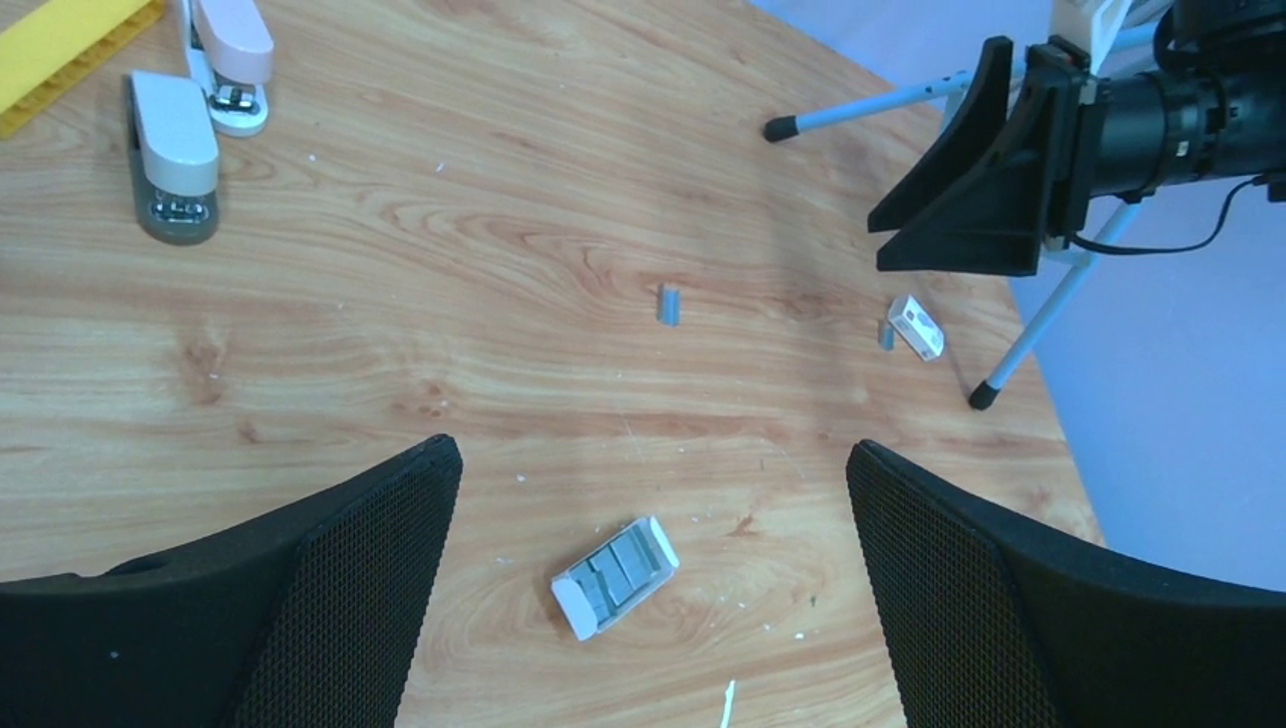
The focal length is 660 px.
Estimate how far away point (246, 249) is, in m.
0.280
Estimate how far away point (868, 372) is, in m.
0.529
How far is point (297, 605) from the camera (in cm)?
8.4
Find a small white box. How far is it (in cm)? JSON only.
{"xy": [909, 317], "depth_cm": 56.9}
